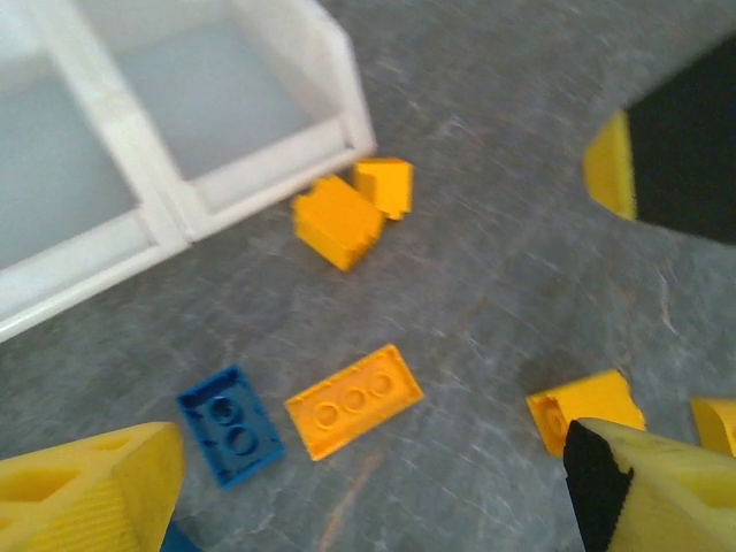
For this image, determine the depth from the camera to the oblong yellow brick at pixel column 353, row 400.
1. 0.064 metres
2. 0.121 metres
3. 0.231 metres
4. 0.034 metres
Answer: 3
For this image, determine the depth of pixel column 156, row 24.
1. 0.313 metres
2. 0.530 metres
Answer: 1
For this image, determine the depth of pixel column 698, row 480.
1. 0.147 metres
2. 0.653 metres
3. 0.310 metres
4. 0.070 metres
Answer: 4
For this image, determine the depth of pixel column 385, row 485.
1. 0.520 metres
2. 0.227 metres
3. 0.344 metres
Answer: 2
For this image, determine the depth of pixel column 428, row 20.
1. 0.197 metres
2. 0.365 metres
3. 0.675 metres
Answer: 2
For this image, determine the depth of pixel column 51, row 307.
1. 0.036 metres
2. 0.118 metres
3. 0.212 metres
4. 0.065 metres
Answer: 3
